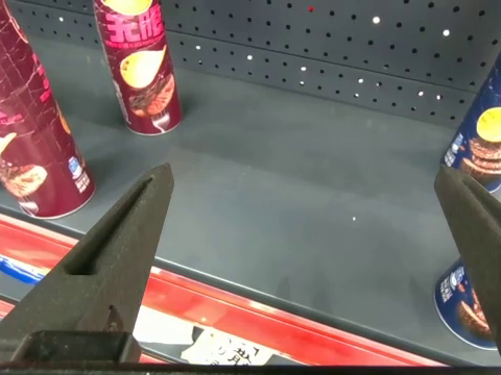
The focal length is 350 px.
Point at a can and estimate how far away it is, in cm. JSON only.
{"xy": [129, 22], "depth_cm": 29.5}
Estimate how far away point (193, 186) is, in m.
0.342
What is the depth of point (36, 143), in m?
0.251
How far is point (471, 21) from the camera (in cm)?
34.4
